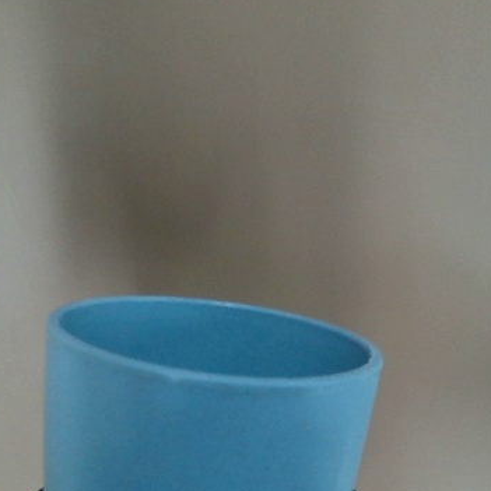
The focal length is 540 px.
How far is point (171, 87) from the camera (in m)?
0.304
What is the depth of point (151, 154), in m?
0.309
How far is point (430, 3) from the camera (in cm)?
35.3
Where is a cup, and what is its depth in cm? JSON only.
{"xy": [207, 421], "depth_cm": 10.1}
